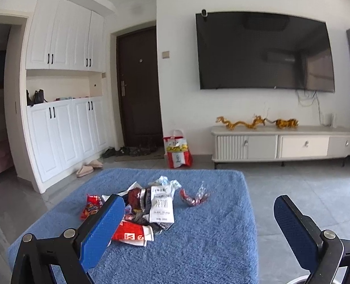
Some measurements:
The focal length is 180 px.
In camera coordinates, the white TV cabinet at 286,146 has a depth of 1.4m.
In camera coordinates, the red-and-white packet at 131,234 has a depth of 0.3m.
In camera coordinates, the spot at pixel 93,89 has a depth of 2.6m.
